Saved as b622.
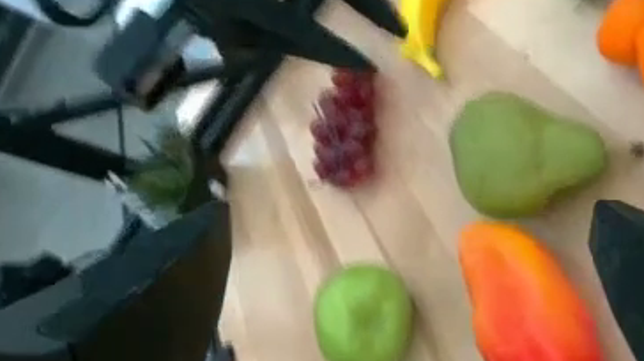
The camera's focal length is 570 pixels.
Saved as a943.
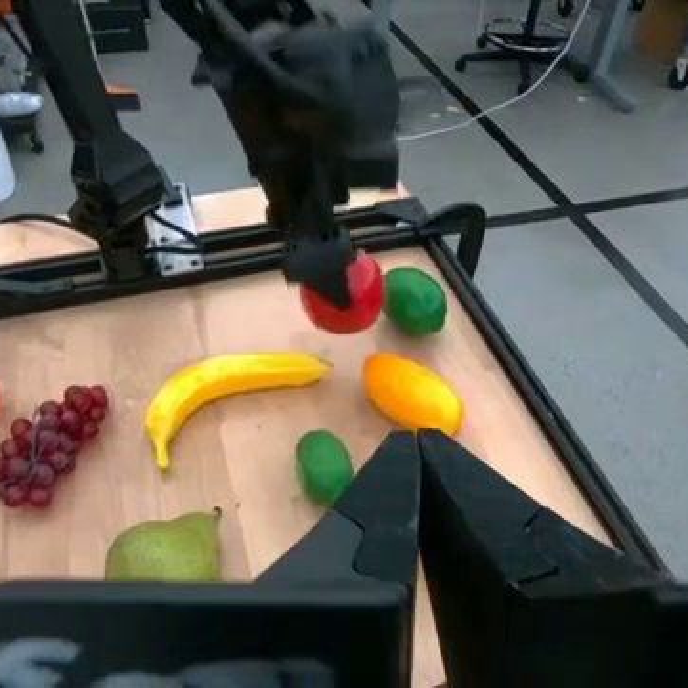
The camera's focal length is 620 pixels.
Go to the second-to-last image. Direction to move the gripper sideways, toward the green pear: right.
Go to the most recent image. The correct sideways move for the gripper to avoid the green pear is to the right.
